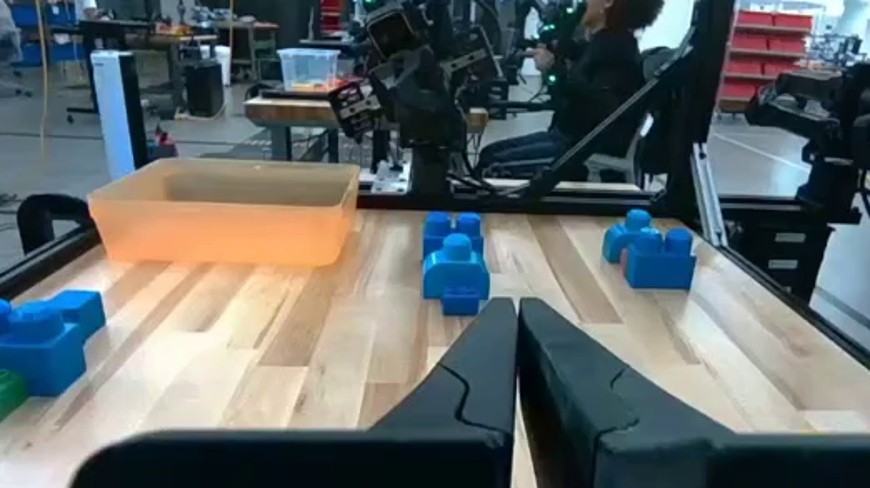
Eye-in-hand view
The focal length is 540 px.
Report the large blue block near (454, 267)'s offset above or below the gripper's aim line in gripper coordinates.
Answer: Down: 5.7 inches
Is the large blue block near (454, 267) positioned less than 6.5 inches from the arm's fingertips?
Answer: Nope
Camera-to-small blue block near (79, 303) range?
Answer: 15.8 inches
